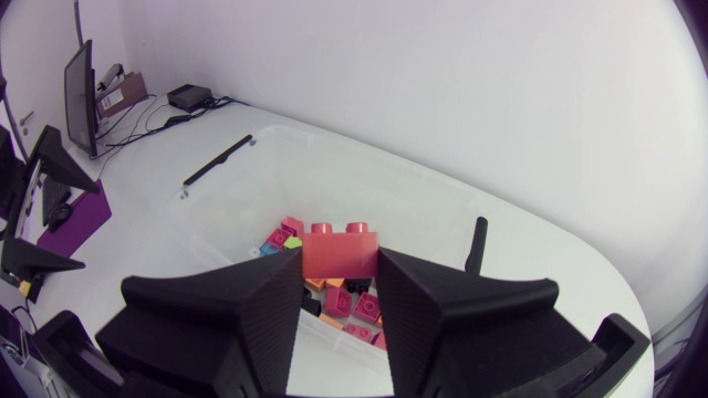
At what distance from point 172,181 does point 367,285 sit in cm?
50.3

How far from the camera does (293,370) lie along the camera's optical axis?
9.63 inches

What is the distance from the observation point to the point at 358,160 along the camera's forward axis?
0.921 ft

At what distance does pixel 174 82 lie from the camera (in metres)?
1.080

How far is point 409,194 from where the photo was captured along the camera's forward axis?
267 mm

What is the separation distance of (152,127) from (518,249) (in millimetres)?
1157

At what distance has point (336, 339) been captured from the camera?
0.131m

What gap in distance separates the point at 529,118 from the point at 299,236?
0.465 meters

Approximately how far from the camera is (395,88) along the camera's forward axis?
1.643ft

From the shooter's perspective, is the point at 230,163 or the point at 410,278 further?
the point at 230,163

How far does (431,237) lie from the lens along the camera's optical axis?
0.278 m

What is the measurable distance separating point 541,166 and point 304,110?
611mm

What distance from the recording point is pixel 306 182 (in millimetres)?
337

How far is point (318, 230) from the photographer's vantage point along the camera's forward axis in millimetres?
102

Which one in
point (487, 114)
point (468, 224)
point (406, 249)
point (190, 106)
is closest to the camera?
point (468, 224)

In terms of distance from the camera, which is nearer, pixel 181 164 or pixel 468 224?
pixel 468 224

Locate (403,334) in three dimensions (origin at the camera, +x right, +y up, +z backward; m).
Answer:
(0.017, -0.043, -0.062)

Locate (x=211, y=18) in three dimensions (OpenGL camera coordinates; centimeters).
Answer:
(-47.0, 60.0, -65.6)

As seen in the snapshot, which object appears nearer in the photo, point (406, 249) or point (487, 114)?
point (406, 249)

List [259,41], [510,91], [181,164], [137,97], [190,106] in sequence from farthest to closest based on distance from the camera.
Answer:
[137,97]
[190,106]
[259,41]
[181,164]
[510,91]

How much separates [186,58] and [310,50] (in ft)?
2.520

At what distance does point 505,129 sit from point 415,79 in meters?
0.207

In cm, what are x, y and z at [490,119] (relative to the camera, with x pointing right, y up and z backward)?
(28.5, 13.0, -41.8)
